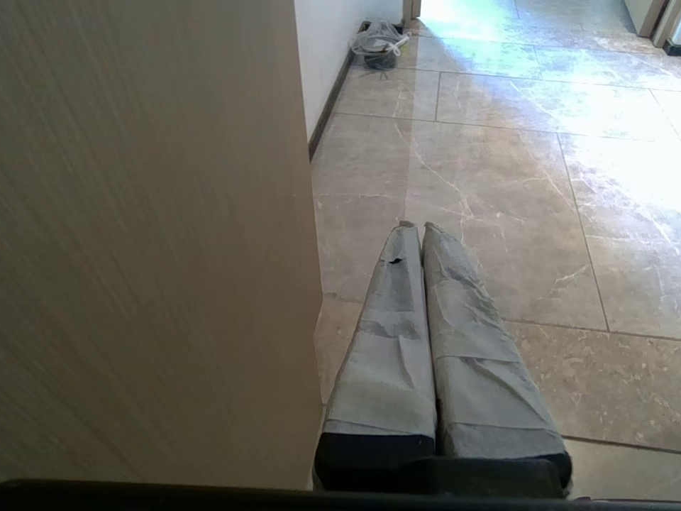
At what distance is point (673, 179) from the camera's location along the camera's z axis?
1313 millimetres

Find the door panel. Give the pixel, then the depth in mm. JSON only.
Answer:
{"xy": [113, 242], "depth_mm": 229}

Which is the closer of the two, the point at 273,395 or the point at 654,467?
the point at 273,395

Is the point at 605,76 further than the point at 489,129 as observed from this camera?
Yes

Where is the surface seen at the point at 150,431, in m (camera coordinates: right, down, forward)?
(-0.111, 0.104, 0.277)

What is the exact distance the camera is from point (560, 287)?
102.6cm

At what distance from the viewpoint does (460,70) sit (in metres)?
1.86

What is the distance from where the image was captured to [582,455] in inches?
29.84

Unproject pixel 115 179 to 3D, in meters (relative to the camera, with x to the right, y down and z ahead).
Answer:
(-0.106, -0.036, 0.227)

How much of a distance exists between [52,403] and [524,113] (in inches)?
67.11

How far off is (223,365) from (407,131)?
1.30 m

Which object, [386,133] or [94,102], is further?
[386,133]

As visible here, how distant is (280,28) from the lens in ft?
1.74

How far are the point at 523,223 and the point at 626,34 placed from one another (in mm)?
1645

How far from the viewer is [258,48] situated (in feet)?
1.26

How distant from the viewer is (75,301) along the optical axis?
0.21 meters

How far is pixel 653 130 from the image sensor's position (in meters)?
1.51

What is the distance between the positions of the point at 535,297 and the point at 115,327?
0.95m
